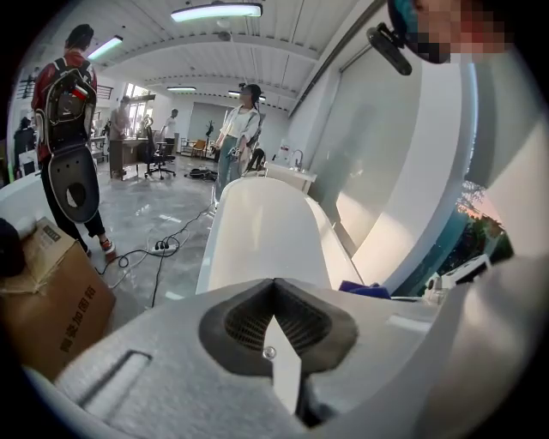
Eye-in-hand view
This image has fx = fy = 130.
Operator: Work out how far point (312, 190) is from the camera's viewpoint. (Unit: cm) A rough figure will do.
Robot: ~155 cm
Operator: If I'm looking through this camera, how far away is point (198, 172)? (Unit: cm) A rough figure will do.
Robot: ~263 cm
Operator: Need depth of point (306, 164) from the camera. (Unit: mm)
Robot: ~1821 mm
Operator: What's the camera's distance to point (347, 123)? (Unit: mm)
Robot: ~1054 mm
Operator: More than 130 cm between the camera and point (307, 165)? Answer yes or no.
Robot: yes
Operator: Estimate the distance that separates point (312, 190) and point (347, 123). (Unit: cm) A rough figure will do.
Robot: ~85 cm
